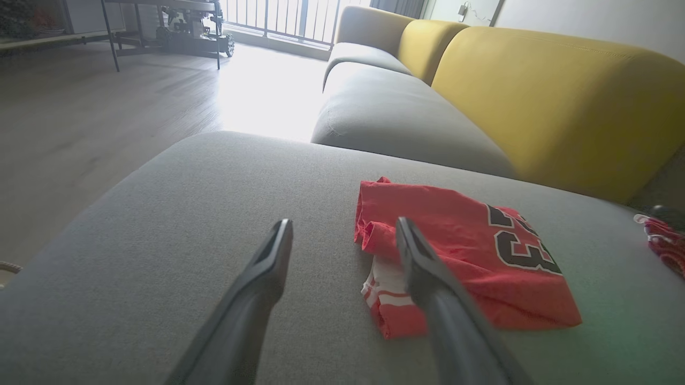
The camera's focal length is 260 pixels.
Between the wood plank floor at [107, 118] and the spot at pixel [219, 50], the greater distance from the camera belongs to the spot at pixel [219, 50].
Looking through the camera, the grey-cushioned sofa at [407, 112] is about 80.4 centimetres away.
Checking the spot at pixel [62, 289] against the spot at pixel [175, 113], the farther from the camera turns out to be the spot at pixel [175, 113].
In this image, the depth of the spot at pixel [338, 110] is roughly 75.8 centimetres.
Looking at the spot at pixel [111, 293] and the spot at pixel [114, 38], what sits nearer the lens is the spot at pixel [111, 293].
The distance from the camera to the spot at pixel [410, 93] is 103.9 centimetres.
